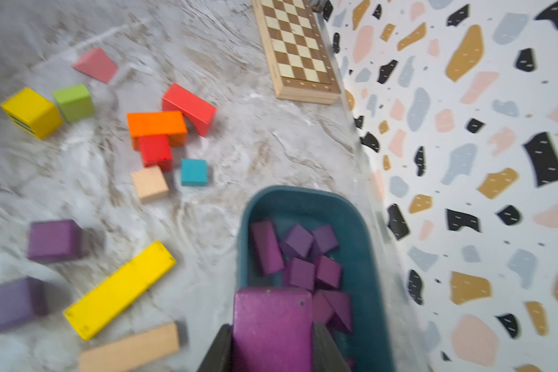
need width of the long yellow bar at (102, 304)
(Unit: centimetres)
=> 3.0
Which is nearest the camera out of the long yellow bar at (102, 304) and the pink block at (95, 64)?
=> long yellow bar
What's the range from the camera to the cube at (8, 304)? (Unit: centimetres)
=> 17.9
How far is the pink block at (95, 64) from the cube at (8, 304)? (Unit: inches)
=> 9.7
